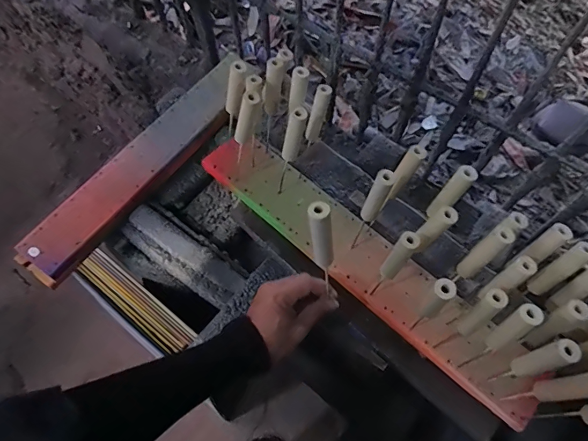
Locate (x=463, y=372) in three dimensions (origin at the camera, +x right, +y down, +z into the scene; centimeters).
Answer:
(20.7, 18.5, 51.5)

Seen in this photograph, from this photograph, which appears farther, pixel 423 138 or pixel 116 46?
pixel 423 138

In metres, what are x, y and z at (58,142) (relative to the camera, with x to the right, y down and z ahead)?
(-1.074, -0.354, 1.918)

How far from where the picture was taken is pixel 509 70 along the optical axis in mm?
2294

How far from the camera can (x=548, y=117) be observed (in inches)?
82.34

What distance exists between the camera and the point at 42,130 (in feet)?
6.440

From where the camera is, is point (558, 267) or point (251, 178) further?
point (251, 178)

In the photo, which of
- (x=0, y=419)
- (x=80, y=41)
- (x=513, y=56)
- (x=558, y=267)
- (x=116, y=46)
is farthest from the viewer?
(x=513, y=56)

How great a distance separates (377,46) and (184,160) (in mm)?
1638

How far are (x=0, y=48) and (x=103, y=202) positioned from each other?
6.471 feet

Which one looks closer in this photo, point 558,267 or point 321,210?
point 321,210

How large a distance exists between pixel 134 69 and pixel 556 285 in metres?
1.498

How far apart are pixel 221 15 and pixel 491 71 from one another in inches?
56.75

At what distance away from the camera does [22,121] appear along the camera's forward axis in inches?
77.41

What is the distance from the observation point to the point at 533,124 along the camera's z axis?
2076 millimetres

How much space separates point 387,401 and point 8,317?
1.504 meters

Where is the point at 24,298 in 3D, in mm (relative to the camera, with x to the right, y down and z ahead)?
(-1001, 288, 1560)

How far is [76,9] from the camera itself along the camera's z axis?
1.575m

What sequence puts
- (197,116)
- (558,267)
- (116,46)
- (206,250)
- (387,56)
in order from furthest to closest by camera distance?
(387,56) > (116,46) > (197,116) > (206,250) > (558,267)

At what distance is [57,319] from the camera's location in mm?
1581

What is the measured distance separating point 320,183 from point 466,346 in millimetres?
310

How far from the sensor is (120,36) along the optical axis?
1.486 m

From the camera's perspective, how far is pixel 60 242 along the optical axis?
69.4 centimetres
